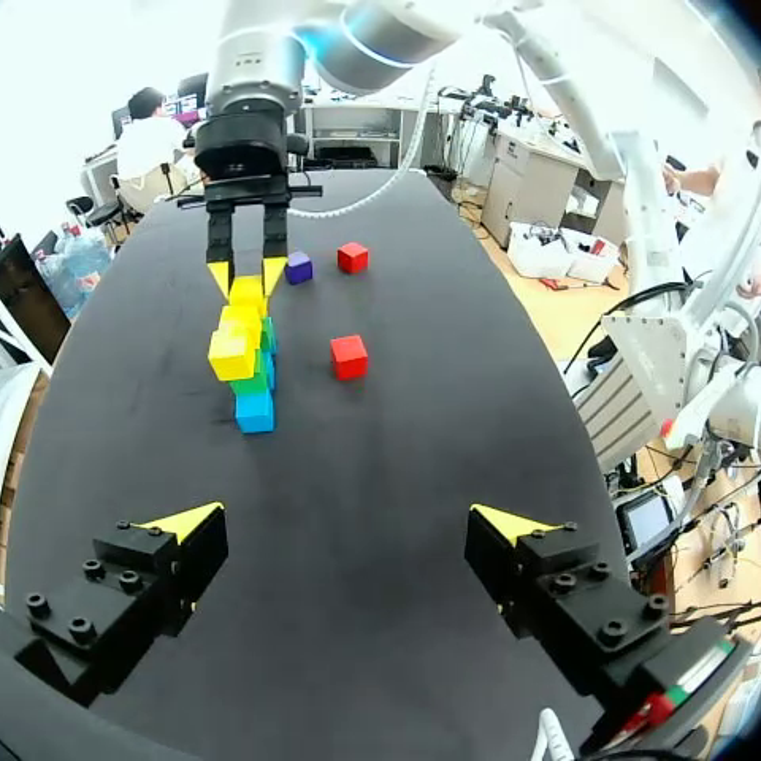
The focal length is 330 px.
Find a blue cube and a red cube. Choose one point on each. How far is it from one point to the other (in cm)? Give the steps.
Blue cube: pixel (254, 408), depth ≈ 28.6 cm
Red cube: pixel (349, 352), depth ≈ 32.6 cm
Gap in the image plane ≈ 9.9 cm
Depth gap = 32.6 - 28.6 = 4.0 cm
Straight-line distance = √(gap in the image plane² + depth gap²) = √(9.9² + 4.0²) = 10.7 cm
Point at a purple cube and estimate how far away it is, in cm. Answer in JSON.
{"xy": [300, 265], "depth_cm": 41.3}
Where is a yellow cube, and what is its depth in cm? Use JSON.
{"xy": [232, 357], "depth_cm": 25.1}
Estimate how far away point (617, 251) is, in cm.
155.5
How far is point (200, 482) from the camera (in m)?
0.28
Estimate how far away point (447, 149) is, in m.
2.09
